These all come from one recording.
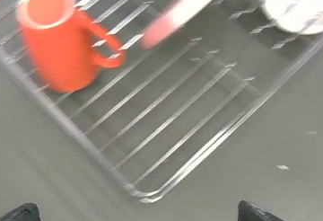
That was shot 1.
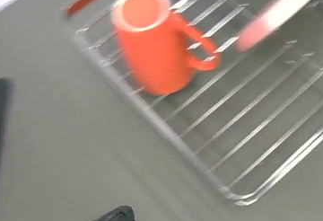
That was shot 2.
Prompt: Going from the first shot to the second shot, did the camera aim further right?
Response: No.

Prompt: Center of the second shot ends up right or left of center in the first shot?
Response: Left.

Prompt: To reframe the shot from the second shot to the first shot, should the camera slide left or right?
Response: Right.

